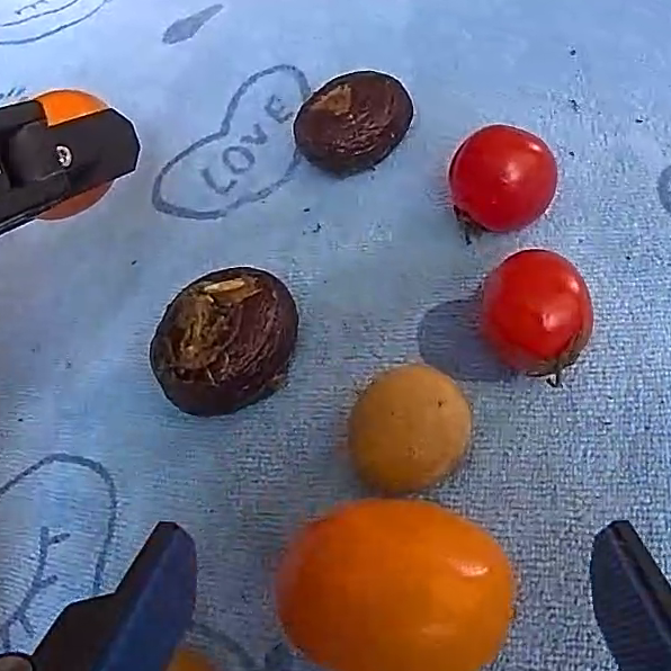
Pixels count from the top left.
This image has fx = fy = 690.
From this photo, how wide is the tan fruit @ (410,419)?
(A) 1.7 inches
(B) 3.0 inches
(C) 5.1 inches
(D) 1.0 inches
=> D
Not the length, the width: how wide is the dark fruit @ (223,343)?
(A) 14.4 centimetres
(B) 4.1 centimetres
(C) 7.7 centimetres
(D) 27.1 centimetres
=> B
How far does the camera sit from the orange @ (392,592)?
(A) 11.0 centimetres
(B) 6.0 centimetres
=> A
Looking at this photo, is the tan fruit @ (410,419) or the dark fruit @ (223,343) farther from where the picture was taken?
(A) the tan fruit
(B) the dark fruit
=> B
